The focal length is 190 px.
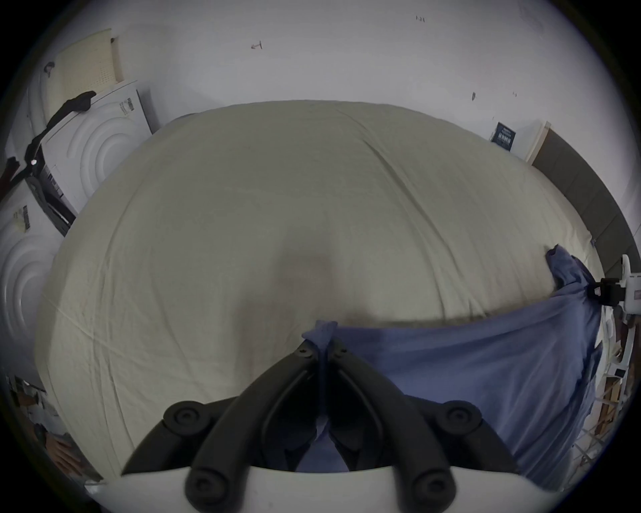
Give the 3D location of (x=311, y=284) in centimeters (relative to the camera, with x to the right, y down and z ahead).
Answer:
(-0.7, 2.2, 15.4)

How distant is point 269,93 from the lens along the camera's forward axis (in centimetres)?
60.0

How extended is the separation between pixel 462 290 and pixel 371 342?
0.107 metres

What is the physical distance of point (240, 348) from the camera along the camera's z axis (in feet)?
0.409

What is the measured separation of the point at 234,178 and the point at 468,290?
1.023 feet

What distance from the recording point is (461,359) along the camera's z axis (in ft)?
0.413

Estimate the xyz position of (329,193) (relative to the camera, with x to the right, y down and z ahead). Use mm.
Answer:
(10, -74, 212)

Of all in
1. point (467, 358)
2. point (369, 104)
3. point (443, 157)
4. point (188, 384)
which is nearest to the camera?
point (188, 384)

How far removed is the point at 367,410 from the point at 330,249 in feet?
0.443

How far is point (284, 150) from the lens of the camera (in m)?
0.271

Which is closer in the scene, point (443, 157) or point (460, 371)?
point (460, 371)

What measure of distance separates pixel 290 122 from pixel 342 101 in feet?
1.324

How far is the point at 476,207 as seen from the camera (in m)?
0.219

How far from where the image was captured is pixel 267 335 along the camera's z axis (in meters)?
0.131

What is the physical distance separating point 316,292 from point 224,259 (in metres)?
0.092

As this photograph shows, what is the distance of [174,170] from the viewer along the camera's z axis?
0.260 meters

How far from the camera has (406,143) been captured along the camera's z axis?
0.318 meters

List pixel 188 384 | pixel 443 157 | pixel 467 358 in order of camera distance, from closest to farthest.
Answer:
1. pixel 188 384
2. pixel 467 358
3. pixel 443 157

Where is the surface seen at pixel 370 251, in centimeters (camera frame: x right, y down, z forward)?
(4.6, -0.5, 17.2)

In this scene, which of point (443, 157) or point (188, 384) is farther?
point (443, 157)

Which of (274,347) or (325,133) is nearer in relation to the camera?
(274,347)

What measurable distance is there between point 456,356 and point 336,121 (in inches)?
18.68

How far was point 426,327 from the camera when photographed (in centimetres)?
13.5
